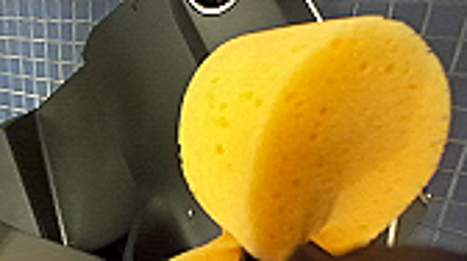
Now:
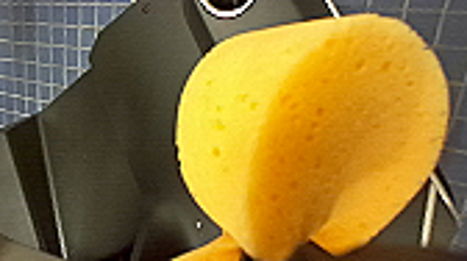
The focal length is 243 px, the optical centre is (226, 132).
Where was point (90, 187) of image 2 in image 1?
[87, 180]
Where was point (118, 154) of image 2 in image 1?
[113, 148]
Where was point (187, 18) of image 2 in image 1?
[175, 16]
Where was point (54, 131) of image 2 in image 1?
[51, 127]
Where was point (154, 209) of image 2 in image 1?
[148, 200]
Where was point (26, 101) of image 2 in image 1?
[23, 96]
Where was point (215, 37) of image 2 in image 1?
[202, 35]
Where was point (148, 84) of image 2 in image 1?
[140, 81]
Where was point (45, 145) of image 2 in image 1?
[43, 140]
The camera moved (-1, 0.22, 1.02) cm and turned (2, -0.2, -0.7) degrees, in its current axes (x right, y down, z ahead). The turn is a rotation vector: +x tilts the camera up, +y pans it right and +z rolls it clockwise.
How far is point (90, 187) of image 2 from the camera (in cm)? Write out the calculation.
Same point in image 1: (87, 180)
Lens distortion: small
With the camera's turn undone = (87, 180) rotated by (-2, 0.2, 0.7) degrees = (86, 187)
Disparity in x = 86 − 90 = -4 px, too small to triangulate
Estimated depth ≈ 32.0 cm
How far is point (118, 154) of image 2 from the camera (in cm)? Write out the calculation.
Same point in image 1: (113, 148)
Lens distortion: small
With the camera's turn undone = (113, 148) rotated by (-2, 0.2, 0.7) degrees = (113, 155)
Disparity in x = 113 − 118 = -5 px, too small to triangulate
Estimated depth ≈ 30.3 cm
